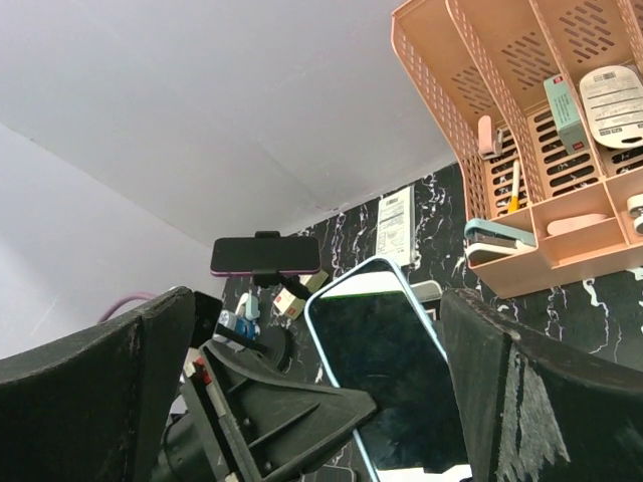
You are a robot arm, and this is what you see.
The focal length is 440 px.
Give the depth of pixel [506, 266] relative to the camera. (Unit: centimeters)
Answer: 50.7 centimeters
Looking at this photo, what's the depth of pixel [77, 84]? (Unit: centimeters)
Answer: 78.9 centimeters
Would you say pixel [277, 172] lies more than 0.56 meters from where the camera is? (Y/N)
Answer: Y
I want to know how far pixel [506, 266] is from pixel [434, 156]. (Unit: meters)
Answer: 0.339 meters
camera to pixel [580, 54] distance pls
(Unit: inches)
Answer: 23.7 inches
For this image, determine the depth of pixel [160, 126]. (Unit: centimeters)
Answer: 84.0 centimeters
